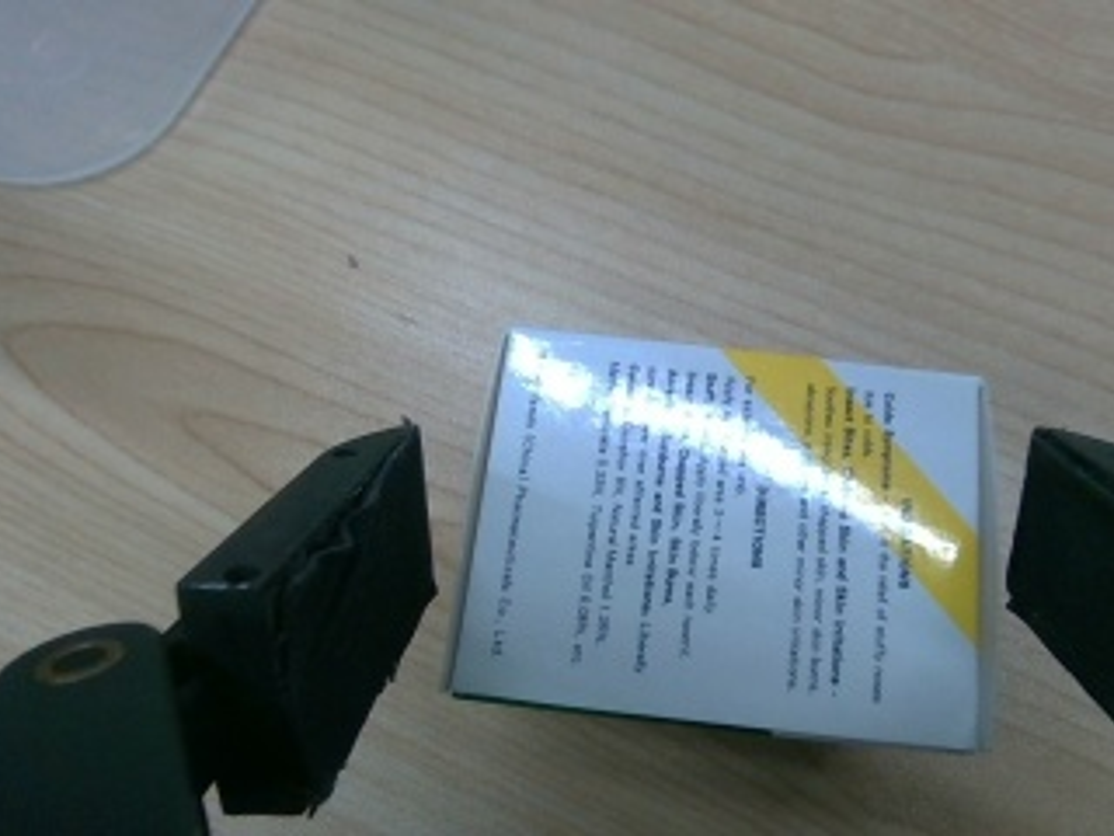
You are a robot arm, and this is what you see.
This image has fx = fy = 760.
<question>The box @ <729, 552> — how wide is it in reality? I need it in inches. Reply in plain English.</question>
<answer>The breadth of the box @ <729, 552> is about 2 in.</answer>
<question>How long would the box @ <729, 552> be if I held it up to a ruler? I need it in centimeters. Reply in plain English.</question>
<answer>Measured along its longest side, the box @ <729, 552> is about 6 cm.</answer>
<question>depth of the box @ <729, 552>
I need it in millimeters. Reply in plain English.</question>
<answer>Along the camera's viewing axis, the box @ <729, 552> is 89 mm out.</answer>
